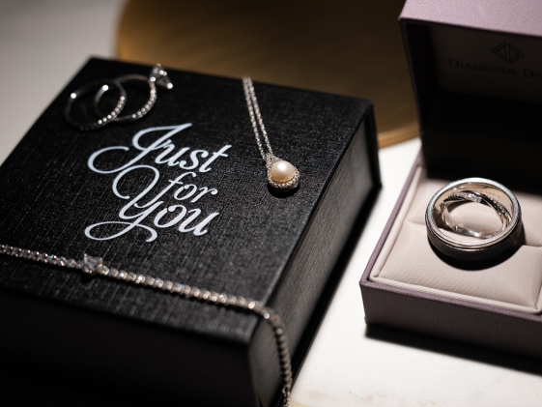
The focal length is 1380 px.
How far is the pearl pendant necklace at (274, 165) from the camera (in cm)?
32.9
